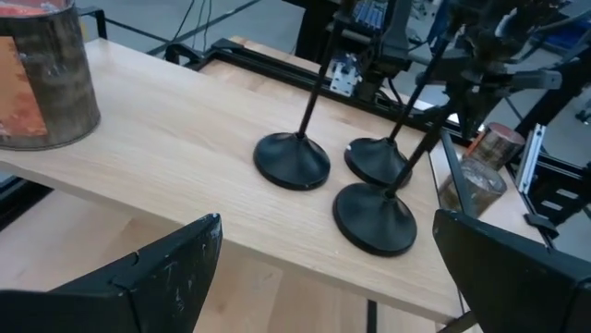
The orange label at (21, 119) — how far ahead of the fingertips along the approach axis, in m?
0.089 m
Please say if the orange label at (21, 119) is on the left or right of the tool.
left
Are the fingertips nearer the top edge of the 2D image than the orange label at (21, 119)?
no
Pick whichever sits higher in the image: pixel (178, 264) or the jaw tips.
the jaw tips
